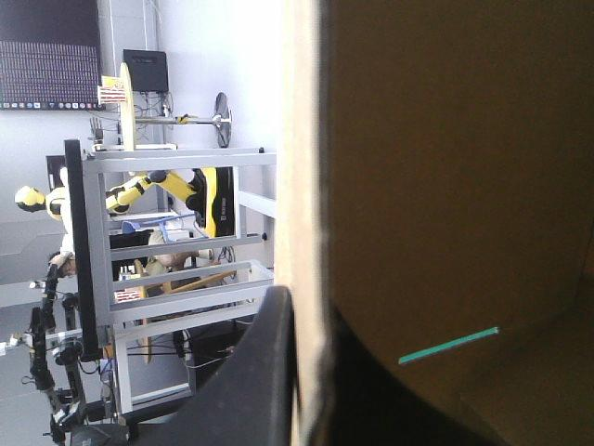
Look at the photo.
In terms of distance to the camera, between the spot at pixel (343, 394) and the spot at pixel (226, 238) the larger belongs to the spot at pixel (226, 238).
In terms of distance to the camera, between the spot at pixel (159, 180) and the spot at pixel (226, 378) the larger belongs to the spot at pixel (159, 180).
In terms of distance to the camera, between the spot at pixel (66, 389) and the spot at pixel (71, 115) the larger belongs to the spot at pixel (71, 115).
Relative to the camera, the spot at pixel (237, 160) sits at a depth of 2.26 m.
The distance from the spot at pixel (226, 378) to the spot at pixel (71, 115) is 5.91 m.
The segment joining the spot at pixel (343, 394) and the spot at pixel (226, 238) has a length of 3.26 m.
